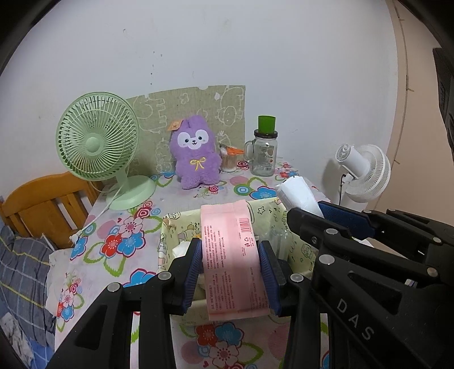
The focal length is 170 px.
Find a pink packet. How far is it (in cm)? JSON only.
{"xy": [235, 292], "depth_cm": 9.7}
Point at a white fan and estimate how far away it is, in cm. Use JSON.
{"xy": [368, 164], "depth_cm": 57.7}
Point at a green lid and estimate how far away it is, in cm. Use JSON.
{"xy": [267, 122], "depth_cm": 45.8}
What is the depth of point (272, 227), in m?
0.307
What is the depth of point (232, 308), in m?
0.091
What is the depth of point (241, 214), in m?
0.132
